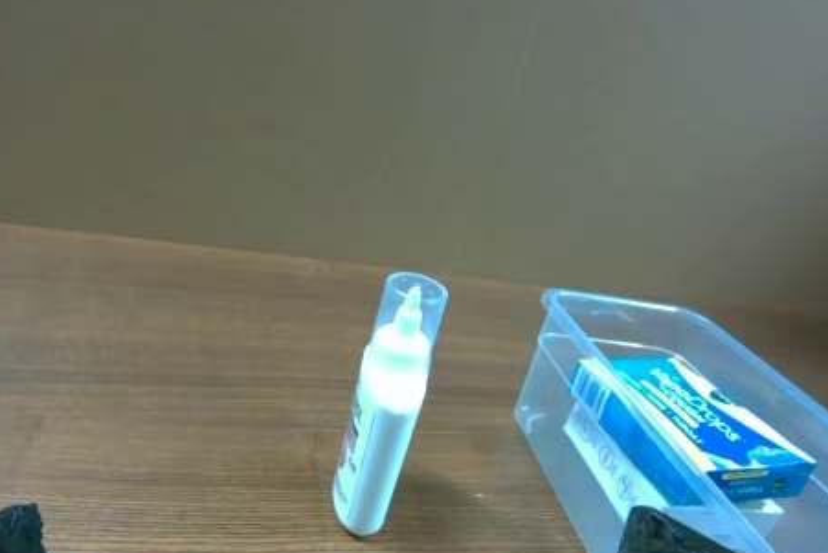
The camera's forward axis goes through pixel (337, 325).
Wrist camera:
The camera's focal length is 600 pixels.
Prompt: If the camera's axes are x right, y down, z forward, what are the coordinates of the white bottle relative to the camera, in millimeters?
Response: 28, 15, 275

